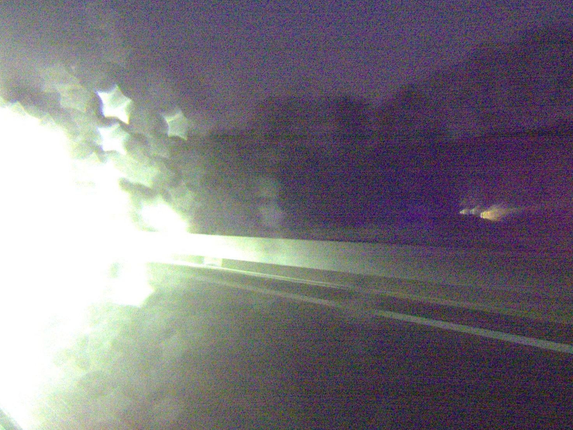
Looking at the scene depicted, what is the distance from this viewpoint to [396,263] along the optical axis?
7.01 metres

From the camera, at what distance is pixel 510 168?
28.6 metres

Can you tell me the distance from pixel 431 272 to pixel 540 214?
86.0 ft

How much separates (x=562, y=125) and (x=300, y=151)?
30.8 m

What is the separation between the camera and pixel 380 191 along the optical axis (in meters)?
38.4

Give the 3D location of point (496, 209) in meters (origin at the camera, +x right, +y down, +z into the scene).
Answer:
(16.03, -0.37, 29.25)

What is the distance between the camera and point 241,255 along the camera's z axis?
9.99m

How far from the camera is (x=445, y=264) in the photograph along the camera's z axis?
6406 mm

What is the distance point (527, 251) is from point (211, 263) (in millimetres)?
7508

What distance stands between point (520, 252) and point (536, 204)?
25.7 m

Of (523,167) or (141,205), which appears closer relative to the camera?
(523,167)

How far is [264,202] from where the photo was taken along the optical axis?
1924 inches

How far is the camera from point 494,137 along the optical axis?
129 feet

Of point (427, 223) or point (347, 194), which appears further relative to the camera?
point (347, 194)

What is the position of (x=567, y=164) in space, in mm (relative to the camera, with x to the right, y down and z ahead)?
(19185, -3305, 26056)

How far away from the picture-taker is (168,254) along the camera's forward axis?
12.3 m

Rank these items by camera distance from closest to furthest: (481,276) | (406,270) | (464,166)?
1. (481,276)
2. (406,270)
3. (464,166)

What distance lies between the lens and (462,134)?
43426 mm

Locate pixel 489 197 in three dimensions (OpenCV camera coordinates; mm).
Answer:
(16412, -1328, 30996)

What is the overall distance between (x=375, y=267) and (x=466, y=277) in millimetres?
1672

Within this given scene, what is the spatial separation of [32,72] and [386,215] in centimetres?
3611

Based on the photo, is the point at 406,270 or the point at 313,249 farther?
the point at 313,249

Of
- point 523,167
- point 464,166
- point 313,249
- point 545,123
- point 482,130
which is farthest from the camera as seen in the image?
point 482,130
